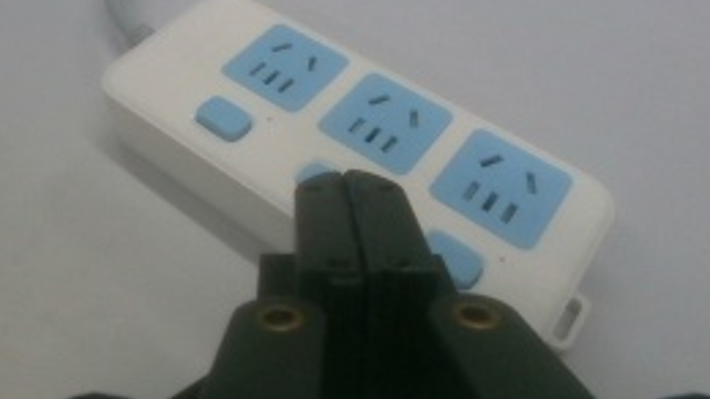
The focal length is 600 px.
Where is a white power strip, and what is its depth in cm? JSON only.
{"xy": [255, 105], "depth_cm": 20.0}
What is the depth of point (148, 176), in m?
0.218
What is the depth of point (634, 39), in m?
0.266
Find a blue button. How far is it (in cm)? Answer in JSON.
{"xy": [222, 118], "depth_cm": 19.3}
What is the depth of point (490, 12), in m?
0.276
